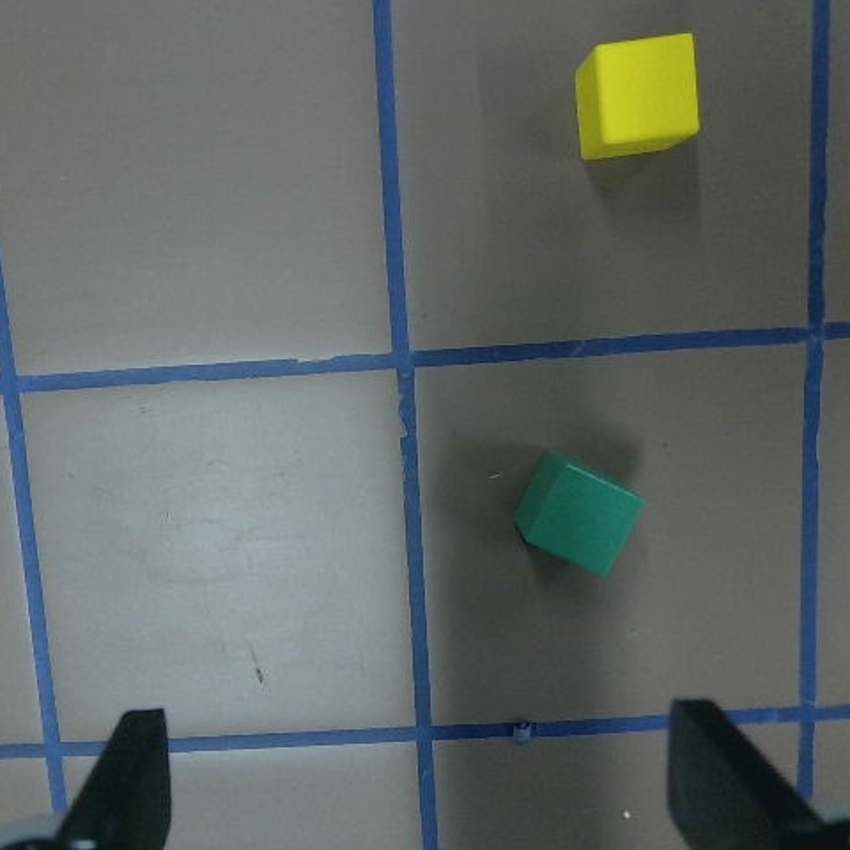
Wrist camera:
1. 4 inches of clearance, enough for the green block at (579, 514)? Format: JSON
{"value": true}
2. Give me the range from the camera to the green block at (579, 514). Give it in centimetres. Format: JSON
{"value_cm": 46.9}
